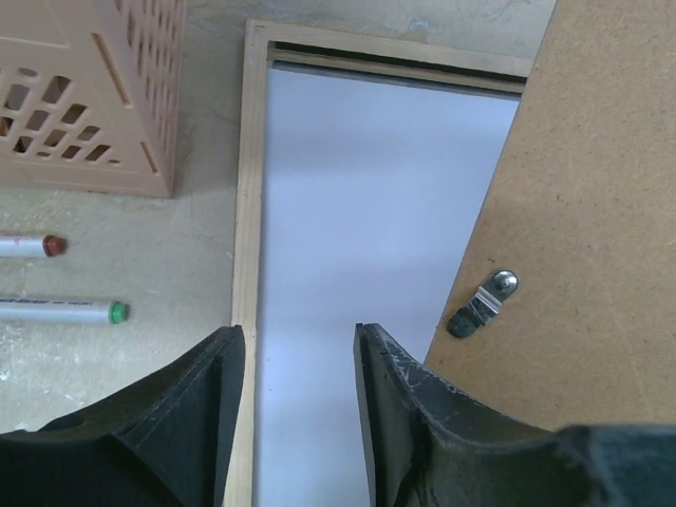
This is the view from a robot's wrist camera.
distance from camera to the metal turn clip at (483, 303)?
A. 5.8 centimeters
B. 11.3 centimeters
B
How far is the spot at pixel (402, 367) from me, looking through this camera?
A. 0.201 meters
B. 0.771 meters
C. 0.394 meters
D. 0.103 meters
D
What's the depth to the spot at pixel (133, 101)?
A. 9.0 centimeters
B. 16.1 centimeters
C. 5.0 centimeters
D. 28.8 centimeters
B
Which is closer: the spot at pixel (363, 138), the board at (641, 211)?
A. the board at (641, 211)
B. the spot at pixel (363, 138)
A
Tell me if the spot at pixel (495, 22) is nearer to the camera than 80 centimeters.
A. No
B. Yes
B
